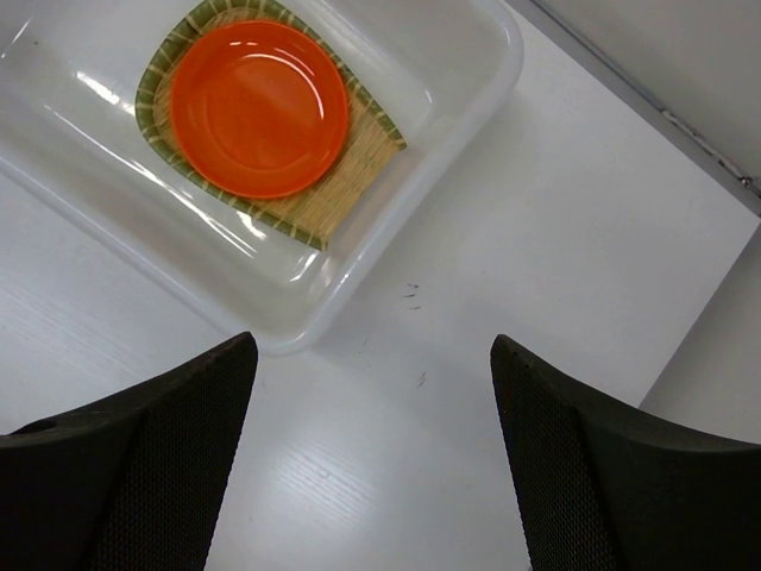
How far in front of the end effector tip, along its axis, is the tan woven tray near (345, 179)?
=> about 10.4 inches
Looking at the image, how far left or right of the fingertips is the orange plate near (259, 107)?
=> left 4.4 inches
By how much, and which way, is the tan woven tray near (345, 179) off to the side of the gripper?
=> left 1.5 inches
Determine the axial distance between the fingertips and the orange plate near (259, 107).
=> about 11.8 inches
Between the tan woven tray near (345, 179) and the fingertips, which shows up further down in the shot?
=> the fingertips
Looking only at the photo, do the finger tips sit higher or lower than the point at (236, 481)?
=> higher
